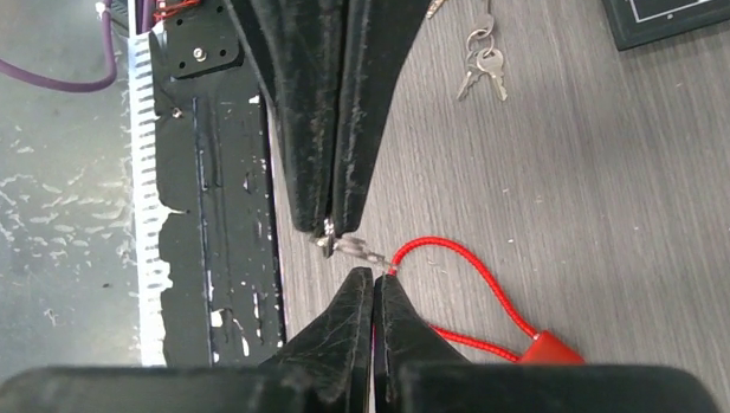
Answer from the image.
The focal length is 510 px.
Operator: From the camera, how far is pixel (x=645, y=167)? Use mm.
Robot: Close to 321 mm.
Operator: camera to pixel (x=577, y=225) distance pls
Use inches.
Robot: Approximately 13.0 in.
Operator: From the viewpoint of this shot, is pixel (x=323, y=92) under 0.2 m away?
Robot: yes
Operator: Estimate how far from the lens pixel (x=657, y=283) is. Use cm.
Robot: 30.8 cm from the camera.
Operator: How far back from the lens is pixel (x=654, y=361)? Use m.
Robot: The camera is 0.302 m from pixel (x=654, y=361).
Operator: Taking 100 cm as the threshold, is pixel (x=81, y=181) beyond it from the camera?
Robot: no
